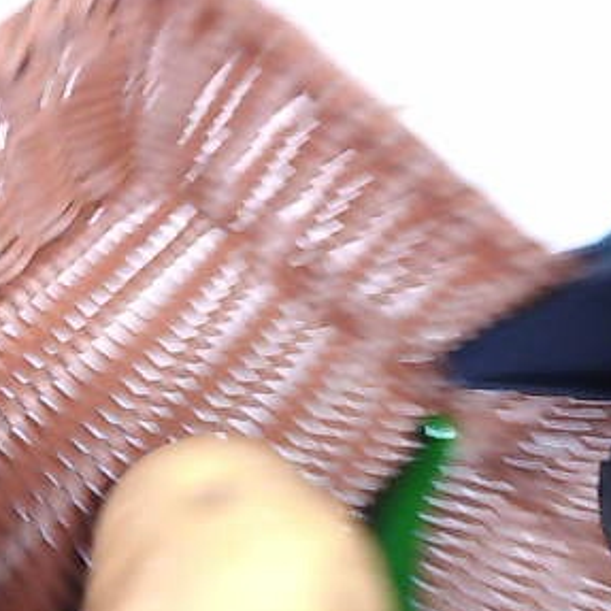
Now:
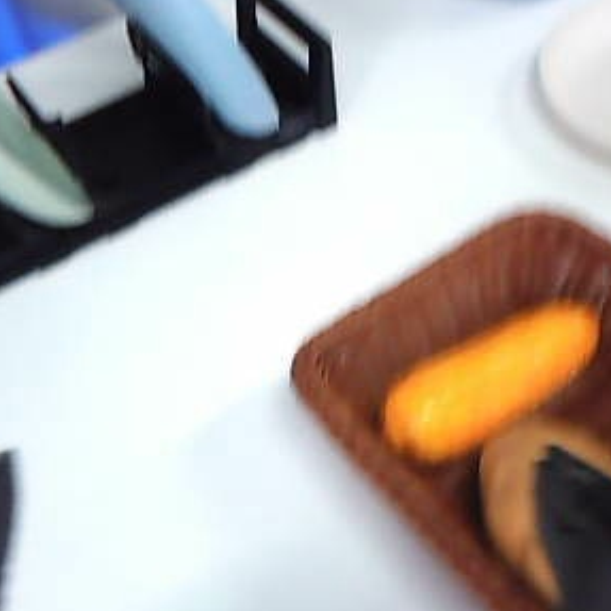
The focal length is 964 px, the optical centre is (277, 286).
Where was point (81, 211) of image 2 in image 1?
out of view
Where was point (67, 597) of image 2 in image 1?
out of view
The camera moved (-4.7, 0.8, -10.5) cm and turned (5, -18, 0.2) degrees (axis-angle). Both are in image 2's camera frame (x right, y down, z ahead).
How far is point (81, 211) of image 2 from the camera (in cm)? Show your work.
Same point in image 1: out of view, so can't triangulate
Estimated depth: about 62.0 cm
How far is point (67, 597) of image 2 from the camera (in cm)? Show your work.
Same point in image 1: out of view, so can't triangulate
Estimated depth: about 50.2 cm
